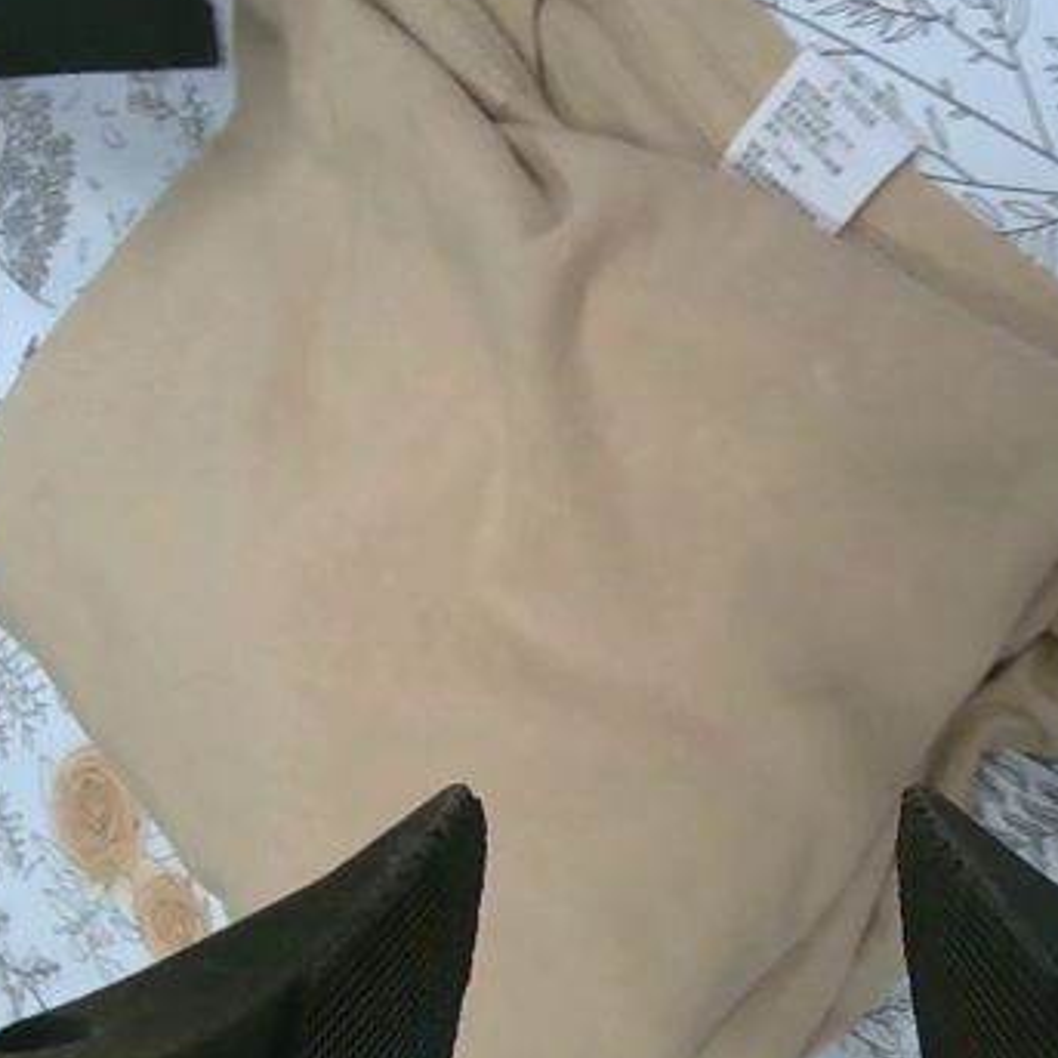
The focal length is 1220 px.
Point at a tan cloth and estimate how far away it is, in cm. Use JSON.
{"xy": [467, 442], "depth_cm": 23.9}
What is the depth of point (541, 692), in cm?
24.5
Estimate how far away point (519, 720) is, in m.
0.247
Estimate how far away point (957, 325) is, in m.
0.211
